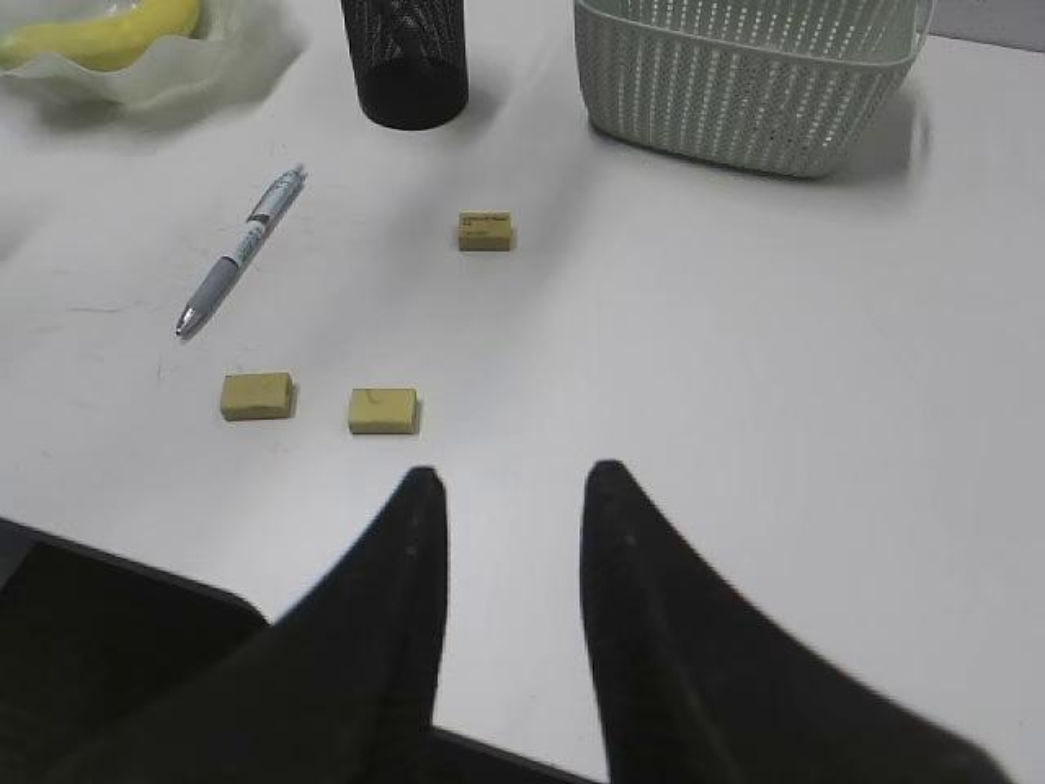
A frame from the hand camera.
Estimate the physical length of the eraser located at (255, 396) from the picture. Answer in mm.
34 mm end to end.
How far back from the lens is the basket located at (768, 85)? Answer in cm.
The depth is 44.9 cm.
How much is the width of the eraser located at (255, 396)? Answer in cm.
Somewhere near 2.2 cm.
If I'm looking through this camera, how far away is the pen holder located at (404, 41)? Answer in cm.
I'd estimate 48.8 cm.
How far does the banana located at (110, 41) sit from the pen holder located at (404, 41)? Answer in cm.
~19.8 cm
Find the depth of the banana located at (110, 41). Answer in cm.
The banana located at (110, 41) sits about 52.2 cm away.
